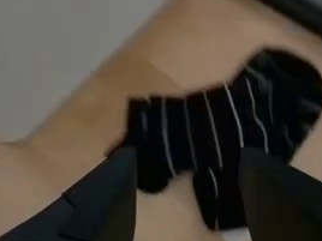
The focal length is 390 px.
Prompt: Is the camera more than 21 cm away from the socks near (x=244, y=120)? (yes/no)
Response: Yes.

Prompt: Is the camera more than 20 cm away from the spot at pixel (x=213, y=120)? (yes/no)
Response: Yes.

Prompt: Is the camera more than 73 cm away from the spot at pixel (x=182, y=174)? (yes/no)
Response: No.

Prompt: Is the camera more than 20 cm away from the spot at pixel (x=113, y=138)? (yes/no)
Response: Yes.

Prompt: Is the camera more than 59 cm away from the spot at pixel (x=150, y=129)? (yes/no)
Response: No.

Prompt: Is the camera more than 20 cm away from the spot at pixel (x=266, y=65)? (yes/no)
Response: Yes.

